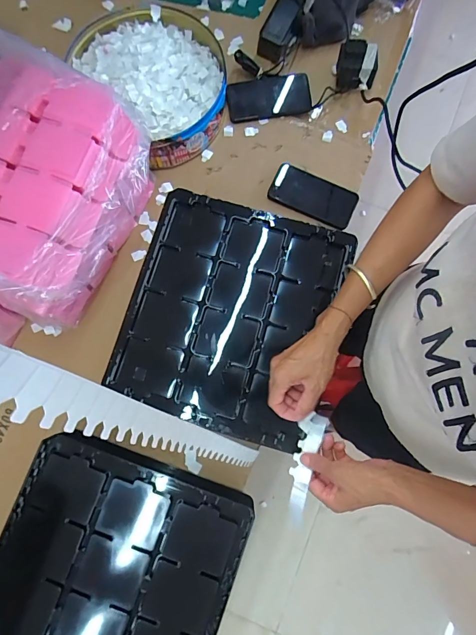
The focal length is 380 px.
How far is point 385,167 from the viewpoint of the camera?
142.5 cm

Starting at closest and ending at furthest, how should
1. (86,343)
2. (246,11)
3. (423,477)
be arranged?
1. (423,477)
2. (86,343)
3. (246,11)

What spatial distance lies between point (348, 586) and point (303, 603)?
6.36 inches

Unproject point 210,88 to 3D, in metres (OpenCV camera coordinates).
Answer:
(-0.053, -0.449, 0.736)

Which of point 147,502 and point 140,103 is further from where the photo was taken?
point 140,103

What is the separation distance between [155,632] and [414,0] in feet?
4.137

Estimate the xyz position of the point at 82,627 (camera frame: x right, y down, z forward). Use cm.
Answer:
(-21.9, 43.7, 53.0)

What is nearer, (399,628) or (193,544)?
(193,544)

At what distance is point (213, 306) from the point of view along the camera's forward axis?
631 millimetres

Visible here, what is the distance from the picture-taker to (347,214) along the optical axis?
0.723m

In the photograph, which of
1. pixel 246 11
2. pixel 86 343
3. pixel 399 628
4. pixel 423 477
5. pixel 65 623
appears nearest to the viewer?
pixel 423 477

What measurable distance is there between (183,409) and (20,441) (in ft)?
1.026

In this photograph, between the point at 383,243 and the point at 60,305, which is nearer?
the point at 383,243

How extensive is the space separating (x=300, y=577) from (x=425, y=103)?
1.908 metres

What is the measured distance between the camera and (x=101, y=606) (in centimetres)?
53.5

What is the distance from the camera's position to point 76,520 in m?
0.557

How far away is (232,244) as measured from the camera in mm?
651

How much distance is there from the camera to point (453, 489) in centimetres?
42.1

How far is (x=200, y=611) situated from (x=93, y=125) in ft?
2.377

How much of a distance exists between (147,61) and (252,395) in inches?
25.50

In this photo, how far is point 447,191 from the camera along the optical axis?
1.364 ft

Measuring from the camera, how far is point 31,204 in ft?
1.742

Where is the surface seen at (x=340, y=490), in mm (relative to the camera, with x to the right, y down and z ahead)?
(132, 222, 484)
